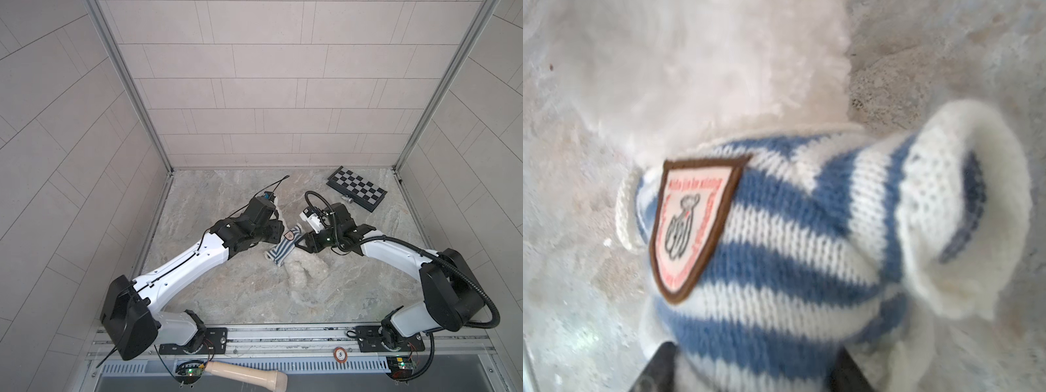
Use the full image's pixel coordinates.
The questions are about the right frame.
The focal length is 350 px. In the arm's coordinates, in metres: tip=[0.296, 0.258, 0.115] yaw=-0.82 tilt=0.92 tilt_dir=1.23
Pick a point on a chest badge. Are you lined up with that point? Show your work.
Chest badge: at (691, 227)
Where the gripper would land, going straight down: (740, 363)
Error right in the picture ≈ 0.000 m
Error up in the picture ≈ 0.032 m
Picture right, in the arm's axes = (cos(yaw), sin(yaw)) = (cos(-0.82), sin(-0.82)) = (0.682, -0.731)
Picture up, in the arm's axes = (-sin(yaw), cos(yaw)) = (0.731, 0.682)
Move = error right × picture right + error up × picture up = 0.000 × (0.682, -0.731) + 0.032 × (0.731, 0.682) = (0.023, 0.022) m
New position = tip + move = (0.296, 0.258) + (0.023, 0.022) = (0.319, 0.280) m
Distance to move = √(0.023² + 0.022²) = 0.032 m
Lined up (within 0.02 m)? 0.032 ≥ 0.02, so no
